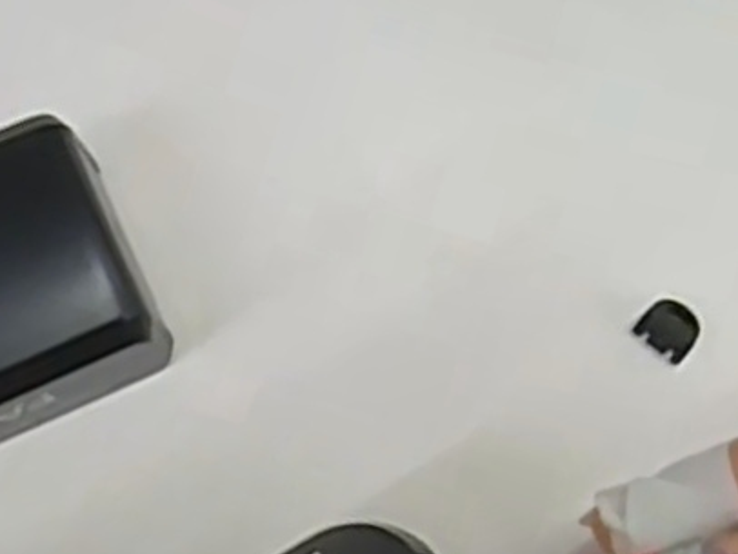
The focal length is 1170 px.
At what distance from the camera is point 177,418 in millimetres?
205

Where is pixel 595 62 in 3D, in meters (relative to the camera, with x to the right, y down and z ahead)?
(0.044, -0.042, 0.226)

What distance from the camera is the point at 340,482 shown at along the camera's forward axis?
0.655 feet

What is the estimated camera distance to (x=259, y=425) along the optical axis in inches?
8.03

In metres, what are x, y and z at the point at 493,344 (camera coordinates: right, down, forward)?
(0.022, 0.012, 0.209)

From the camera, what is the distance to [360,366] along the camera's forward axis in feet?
0.684

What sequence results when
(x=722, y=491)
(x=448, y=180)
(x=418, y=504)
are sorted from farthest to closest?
1. (x=448, y=180)
2. (x=418, y=504)
3. (x=722, y=491)

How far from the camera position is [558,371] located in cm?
20.6

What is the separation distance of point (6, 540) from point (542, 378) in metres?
0.095

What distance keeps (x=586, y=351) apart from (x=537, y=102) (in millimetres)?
50

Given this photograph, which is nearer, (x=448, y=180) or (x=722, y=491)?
(x=722, y=491)

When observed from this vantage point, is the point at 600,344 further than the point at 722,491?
Yes

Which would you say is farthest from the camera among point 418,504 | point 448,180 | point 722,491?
point 448,180

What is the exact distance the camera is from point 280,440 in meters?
0.203

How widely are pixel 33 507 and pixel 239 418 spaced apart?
37mm

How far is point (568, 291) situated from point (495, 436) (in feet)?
0.098

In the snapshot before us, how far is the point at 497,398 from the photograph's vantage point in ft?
0.673

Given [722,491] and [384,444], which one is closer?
[722,491]

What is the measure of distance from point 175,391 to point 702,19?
12.5cm

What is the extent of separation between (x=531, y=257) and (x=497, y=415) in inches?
1.19

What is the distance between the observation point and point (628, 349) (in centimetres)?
20.6

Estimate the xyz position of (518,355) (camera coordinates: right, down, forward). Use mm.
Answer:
(27, 14, 208)

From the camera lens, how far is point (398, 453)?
0.202m
